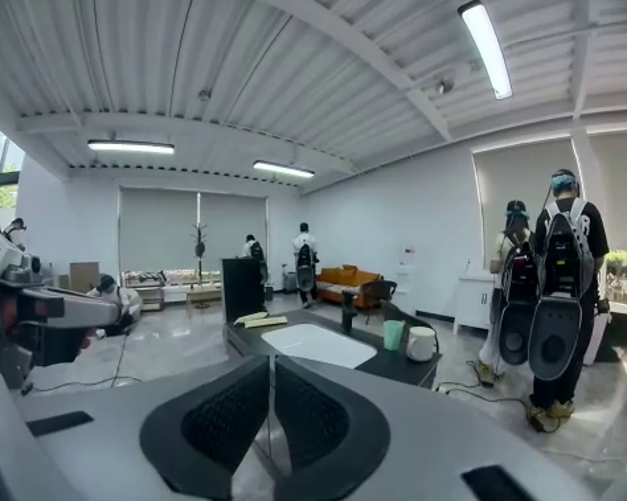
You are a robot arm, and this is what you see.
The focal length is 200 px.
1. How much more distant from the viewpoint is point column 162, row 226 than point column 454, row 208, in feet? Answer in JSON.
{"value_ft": 2.2}
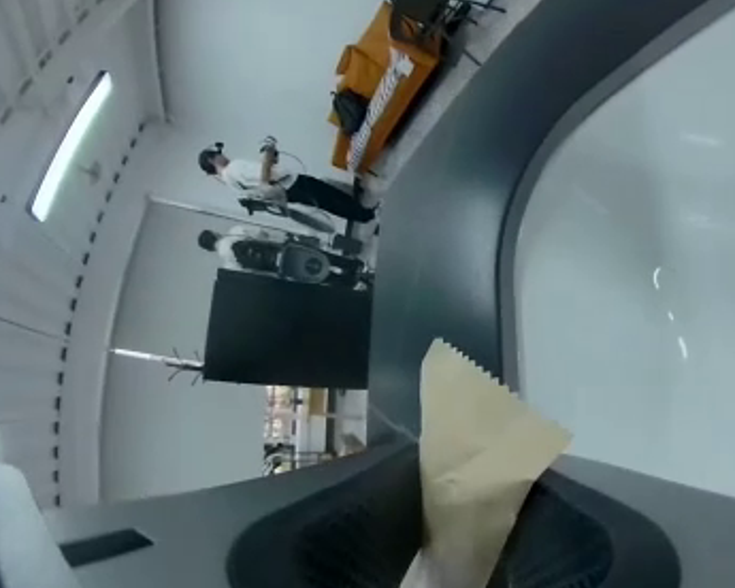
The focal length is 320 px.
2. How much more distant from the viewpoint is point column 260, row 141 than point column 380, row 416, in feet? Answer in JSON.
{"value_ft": 12.4}
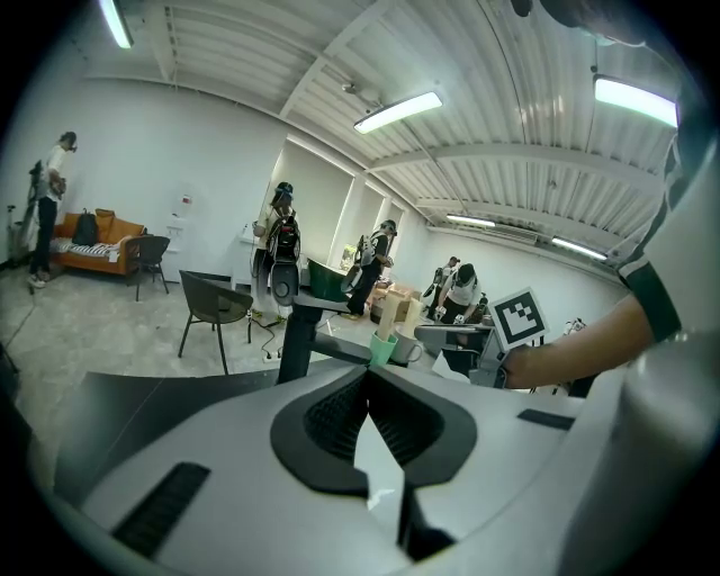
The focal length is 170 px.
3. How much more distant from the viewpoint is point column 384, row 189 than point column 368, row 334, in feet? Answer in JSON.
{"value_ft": 4.7}
